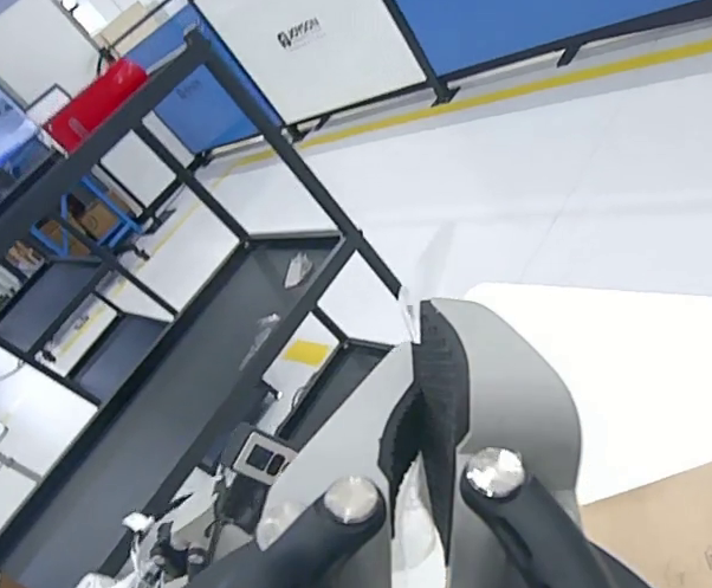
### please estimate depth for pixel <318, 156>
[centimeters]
About 324.4 centimeters.

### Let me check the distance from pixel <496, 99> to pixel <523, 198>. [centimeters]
Around 81.1 centimeters, point to point.

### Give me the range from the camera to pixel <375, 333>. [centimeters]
Looks like 188.3 centimeters.

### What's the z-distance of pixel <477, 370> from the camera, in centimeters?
Looks like 9.3 centimeters.

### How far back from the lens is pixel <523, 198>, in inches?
73.6 inches, roughly.

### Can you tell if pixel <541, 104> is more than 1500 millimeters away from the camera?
Yes

